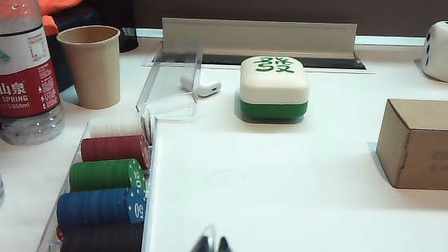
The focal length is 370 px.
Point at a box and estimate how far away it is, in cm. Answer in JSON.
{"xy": [437, 144], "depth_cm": 34.2}
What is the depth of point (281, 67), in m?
0.477
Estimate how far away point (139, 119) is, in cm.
39.0
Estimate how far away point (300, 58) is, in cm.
68.1
